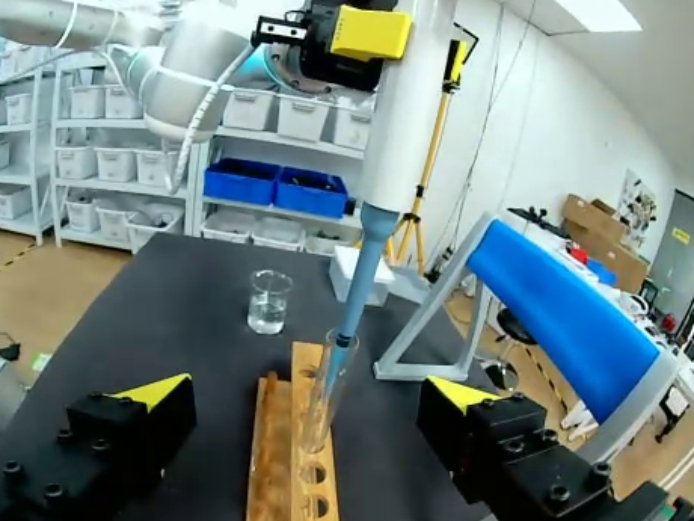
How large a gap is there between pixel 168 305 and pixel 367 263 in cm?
44.1

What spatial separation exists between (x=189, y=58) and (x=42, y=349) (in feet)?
5.157

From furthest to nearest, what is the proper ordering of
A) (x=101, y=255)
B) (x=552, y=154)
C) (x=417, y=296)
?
(x=552, y=154) → (x=101, y=255) → (x=417, y=296)

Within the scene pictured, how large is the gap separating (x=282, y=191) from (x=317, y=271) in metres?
1.146

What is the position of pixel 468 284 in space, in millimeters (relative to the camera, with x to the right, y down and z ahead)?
(1139, 217, 2824)

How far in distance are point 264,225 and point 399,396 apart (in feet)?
5.985

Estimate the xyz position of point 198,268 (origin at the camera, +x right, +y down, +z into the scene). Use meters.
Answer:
(-0.301, 0.014, 0.599)

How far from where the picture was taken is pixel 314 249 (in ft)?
7.064

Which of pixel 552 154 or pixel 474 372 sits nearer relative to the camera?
pixel 474 372

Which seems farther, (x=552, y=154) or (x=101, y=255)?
(x=552, y=154)

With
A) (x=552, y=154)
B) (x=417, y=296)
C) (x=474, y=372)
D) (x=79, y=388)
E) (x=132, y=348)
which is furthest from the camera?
(x=552, y=154)

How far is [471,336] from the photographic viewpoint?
44.9 cm

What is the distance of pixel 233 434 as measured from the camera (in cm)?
30.2

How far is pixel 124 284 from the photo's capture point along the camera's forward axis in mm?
474

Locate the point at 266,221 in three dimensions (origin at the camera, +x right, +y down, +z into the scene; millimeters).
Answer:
(-553, -273, 2137)

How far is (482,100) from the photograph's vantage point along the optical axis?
2239 millimetres

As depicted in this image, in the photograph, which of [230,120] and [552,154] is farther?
[552,154]

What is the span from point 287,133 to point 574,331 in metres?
1.692

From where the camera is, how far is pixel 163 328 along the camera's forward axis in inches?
16.46

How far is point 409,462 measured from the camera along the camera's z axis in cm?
32.1

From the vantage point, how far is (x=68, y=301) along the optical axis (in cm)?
127.6

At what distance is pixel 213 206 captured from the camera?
2.084 metres

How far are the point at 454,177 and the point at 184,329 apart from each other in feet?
8.179
